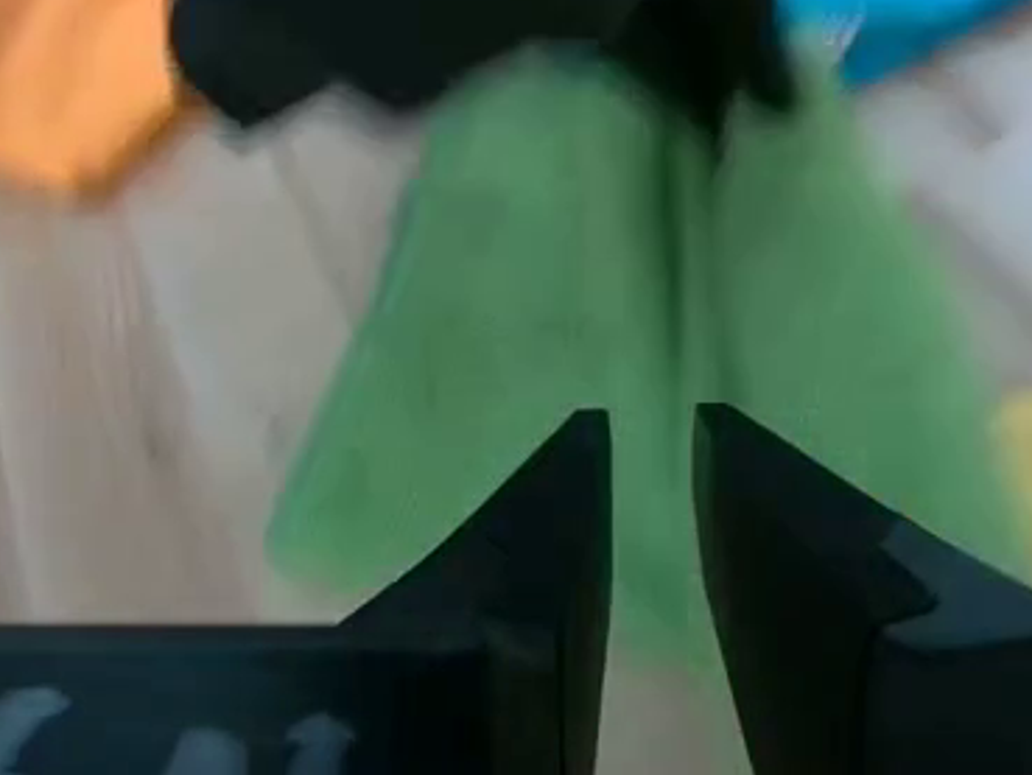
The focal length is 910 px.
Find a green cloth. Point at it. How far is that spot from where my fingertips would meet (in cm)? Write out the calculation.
Where the fingertips would meet: pixel (645, 448), depth ~ 11.0 cm
Green cloth: pixel (639, 278), depth ~ 22.0 cm
Forward = object depth - fingertip depth = 22.0 - 11.0 = 11.0 cm
Right of the fingertips ~ 0.9 cm
Down from the fingertips ~ -2.2 cm
Total distance = sqrt(forward**2 + right**2 + down**2) = sqrt(11.0**2 + 0.9**2 + (-2.2)**2) = 11.3 cm
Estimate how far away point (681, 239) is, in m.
0.22
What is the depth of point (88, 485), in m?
0.21
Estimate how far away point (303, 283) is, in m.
0.23
